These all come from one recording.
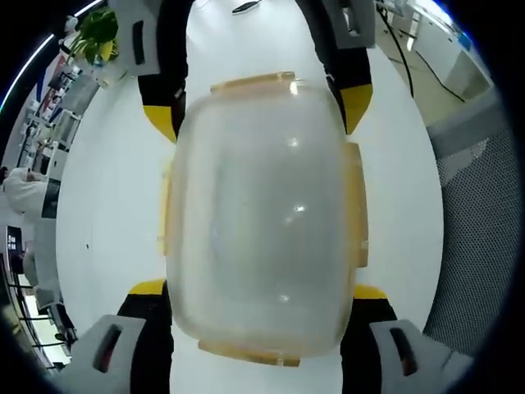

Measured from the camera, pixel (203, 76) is 21.4 centimeters away.
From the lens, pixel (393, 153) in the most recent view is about 13.8 centimeters away.
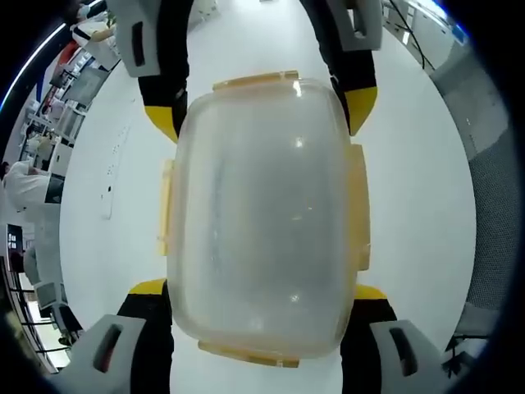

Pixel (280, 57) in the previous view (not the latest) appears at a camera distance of 19.0 centimeters.
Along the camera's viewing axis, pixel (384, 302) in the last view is 6.2 centimeters out.
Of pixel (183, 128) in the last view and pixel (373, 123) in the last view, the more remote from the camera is pixel (373, 123) in the last view.
